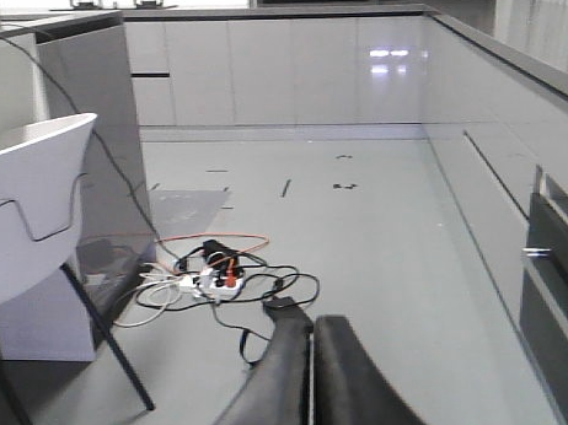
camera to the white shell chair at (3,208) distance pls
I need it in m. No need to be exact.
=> 1.1
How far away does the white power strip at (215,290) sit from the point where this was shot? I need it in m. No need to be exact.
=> 2.1
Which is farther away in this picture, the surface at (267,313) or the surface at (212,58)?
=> surface at (212,58)
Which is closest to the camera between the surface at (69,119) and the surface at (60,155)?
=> surface at (60,155)
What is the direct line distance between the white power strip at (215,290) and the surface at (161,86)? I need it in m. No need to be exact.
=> 2.2
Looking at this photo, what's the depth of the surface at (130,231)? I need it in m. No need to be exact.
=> 2.1
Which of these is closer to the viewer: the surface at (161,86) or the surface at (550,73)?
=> surface at (550,73)
